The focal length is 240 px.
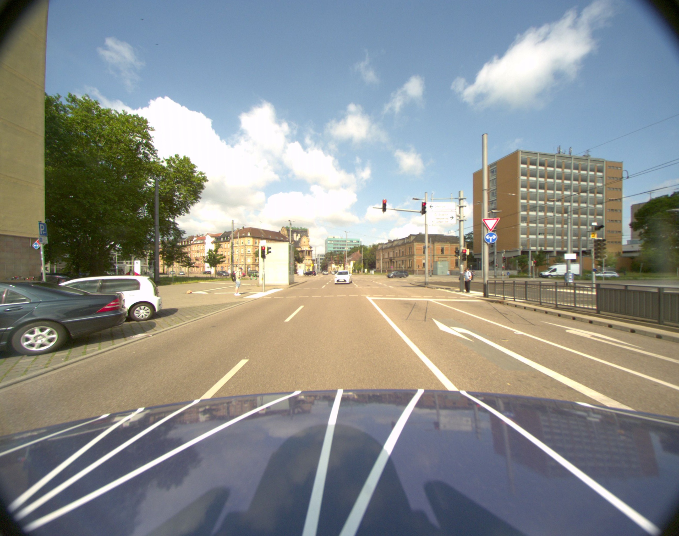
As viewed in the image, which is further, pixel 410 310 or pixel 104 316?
pixel 410 310

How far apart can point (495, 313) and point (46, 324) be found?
12.4 metres

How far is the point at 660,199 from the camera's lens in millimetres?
56264

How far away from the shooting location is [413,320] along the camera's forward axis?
25.1 ft

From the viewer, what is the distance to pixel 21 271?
1229 centimetres

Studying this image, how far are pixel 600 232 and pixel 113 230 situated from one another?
4696 inches

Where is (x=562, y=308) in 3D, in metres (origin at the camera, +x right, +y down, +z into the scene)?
(9.28, 1.59, 9.98)

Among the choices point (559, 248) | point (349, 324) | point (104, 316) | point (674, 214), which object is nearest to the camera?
point (104, 316)

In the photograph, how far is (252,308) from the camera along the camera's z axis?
34.8 ft

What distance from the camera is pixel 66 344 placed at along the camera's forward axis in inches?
181

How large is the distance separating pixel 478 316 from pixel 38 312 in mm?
11429

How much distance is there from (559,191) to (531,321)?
3687 inches

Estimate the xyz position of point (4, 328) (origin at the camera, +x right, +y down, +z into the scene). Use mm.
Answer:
(-5798, 985, 4105)

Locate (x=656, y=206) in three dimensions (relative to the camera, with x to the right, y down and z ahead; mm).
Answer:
(75066, -15256, 56645)

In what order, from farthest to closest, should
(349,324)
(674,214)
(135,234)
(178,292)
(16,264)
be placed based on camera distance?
(674,214)
(135,234)
(178,292)
(16,264)
(349,324)

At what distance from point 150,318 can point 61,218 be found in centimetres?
2463

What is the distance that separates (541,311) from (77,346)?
14.5 meters

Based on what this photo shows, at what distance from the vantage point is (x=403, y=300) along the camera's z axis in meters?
12.4

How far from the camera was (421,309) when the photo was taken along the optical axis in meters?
9.72

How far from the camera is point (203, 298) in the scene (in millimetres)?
14544

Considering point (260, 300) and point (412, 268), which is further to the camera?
point (412, 268)

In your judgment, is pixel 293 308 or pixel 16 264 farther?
pixel 16 264

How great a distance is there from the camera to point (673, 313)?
5690 millimetres
